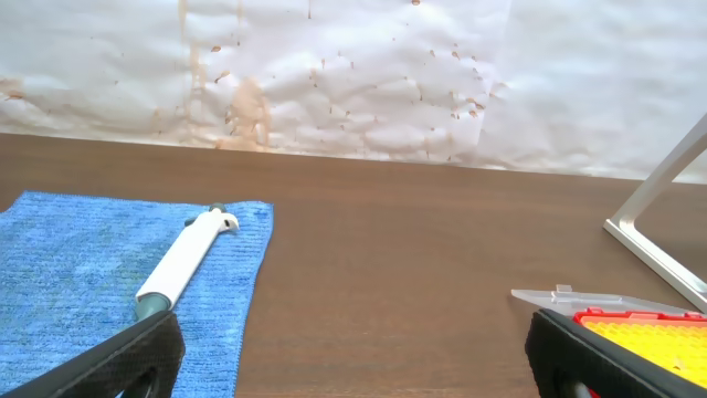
the cloth @ (66, 265) left/right of gripper = Left
lateral correction for the pipette @ (182, 263) = Left
the tip box @ (635, 330) side relative to gripper (left/right) = Right
the cloth @ (66, 265) depth along approach from the gripper tips = 18.3 cm
gripper approach offset of the tip box @ (635, 330) = 13.3 cm
